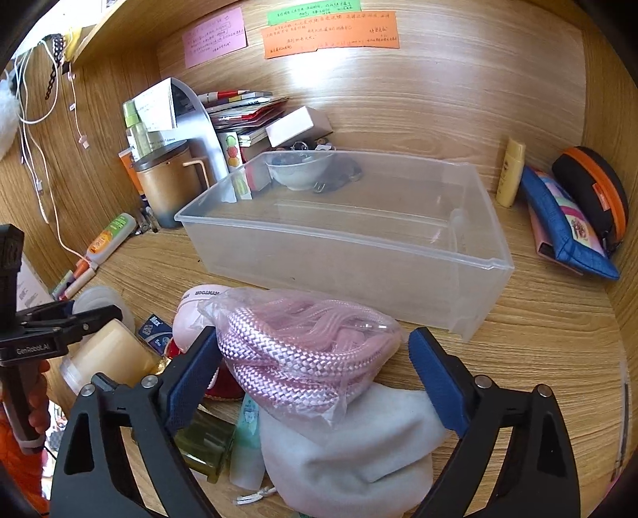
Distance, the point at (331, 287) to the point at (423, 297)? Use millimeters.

Approximately 67 mm

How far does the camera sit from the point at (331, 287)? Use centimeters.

Approximately 18.3 cm

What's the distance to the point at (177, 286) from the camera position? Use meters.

Approximately 0.235 m

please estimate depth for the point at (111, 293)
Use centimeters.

Approximately 16.5 cm

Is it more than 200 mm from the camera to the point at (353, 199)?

Yes

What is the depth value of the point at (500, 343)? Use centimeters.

Approximately 14.5 cm

